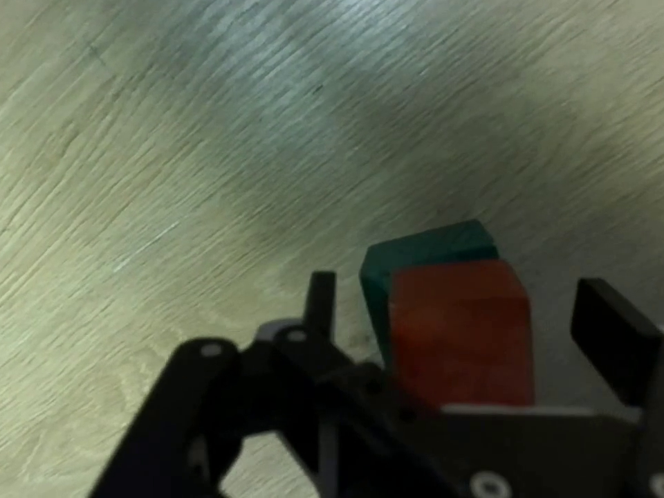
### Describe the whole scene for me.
A black gripper reaches in from the bottom of the view, over a light surface with a wood-grain pattern. Between its open fingers is a red block, with a dark green block partly hidden beneath or behind it. The rest of the surface in view is mostly bare, with a soft patch of glare near the top.

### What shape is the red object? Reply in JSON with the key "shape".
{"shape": "cube"}

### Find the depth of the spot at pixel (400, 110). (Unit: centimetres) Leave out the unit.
21.4

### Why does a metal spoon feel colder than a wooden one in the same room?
Metal conducts heat away from your hand faster than wood does.

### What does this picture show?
It shows a close view of a black gripper around a red block and a green block on a wood-grain surface.

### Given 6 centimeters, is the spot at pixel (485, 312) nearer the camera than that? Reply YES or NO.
NO

